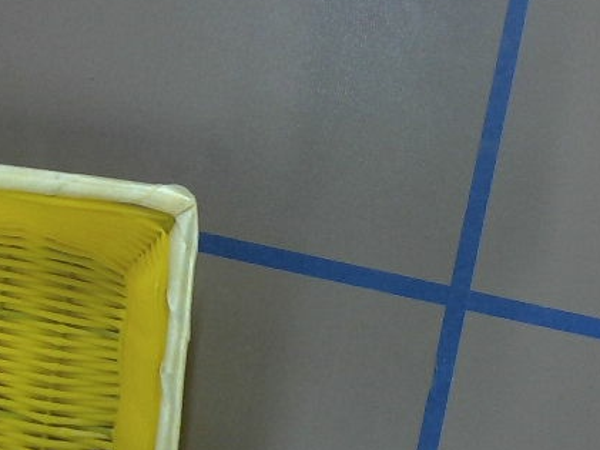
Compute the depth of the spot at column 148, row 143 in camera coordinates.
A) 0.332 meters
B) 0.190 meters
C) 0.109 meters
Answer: A
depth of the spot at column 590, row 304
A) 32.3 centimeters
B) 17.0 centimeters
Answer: A
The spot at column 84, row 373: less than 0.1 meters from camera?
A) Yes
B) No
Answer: B
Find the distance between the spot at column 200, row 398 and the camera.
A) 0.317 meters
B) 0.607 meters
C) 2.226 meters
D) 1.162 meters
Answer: A
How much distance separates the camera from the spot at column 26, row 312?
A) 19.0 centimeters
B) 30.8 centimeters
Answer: B
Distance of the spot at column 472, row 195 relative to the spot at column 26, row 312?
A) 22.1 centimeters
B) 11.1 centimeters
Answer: A
